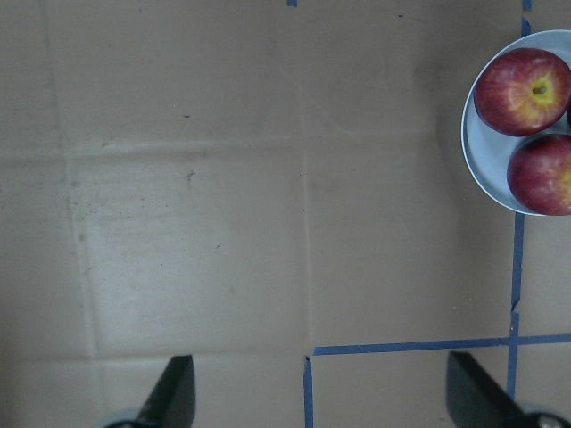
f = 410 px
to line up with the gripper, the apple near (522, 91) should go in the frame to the left.
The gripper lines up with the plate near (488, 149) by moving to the right.
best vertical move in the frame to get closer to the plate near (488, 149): up
